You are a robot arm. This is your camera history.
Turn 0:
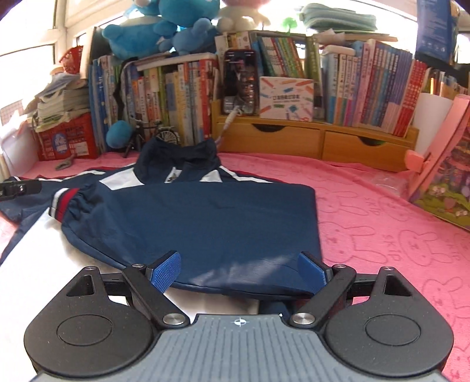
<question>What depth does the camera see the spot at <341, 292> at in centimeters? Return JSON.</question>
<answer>{"answer_cm": 7.1}</answer>
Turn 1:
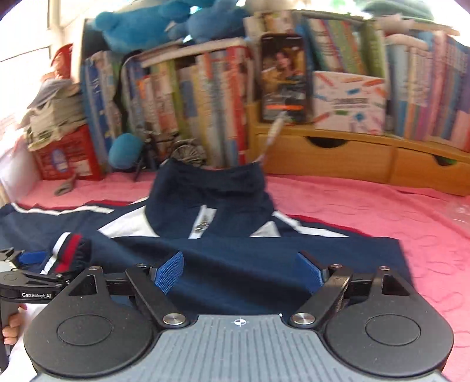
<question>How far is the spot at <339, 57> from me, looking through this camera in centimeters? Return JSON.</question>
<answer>{"answer_cm": 28.2}</answer>
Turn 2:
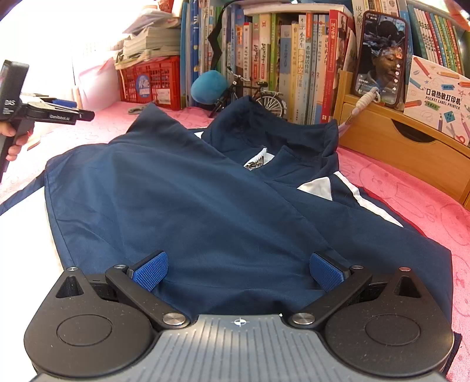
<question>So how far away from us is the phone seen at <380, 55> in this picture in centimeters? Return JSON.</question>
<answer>{"answer_cm": 22.6}</answer>
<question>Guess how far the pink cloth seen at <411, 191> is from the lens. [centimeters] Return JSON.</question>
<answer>{"answer_cm": 22.4}</answer>
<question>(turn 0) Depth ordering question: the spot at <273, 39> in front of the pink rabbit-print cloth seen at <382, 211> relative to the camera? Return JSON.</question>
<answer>{"answer": false}</answer>
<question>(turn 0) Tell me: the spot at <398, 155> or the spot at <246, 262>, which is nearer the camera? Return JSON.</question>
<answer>{"answer": "spot at <246, 262>"}</answer>
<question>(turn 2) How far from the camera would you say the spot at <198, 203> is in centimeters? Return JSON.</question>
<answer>{"answer_cm": 16.8}</answer>
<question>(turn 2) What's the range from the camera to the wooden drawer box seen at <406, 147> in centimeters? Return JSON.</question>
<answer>{"answer_cm": 23.8}</answer>
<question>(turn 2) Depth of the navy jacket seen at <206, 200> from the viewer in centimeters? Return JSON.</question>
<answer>{"answer_cm": 17.2}</answer>
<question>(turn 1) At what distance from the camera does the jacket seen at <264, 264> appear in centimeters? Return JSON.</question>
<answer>{"answer_cm": 18.0}</answer>
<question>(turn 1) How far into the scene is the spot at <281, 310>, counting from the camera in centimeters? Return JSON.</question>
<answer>{"answer_cm": 15.6}</answer>
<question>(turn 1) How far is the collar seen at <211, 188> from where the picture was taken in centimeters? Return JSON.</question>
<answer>{"answer_cm": 29.8}</answer>
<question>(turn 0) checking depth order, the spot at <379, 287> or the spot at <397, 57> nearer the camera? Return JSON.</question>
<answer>{"answer": "spot at <379, 287>"}</answer>
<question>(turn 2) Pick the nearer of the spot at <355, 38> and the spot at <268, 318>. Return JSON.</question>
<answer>{"answer": "spot at <268, 318>"}</answer>
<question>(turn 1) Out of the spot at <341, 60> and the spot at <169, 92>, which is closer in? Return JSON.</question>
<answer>{"answer": "spot at <341, 60>"}</answer>
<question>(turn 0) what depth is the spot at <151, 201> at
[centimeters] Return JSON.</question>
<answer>{"answer_cm": 29.5}</answer>
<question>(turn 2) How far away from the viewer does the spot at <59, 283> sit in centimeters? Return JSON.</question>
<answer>{"answer_cm": 6.1}</answer>
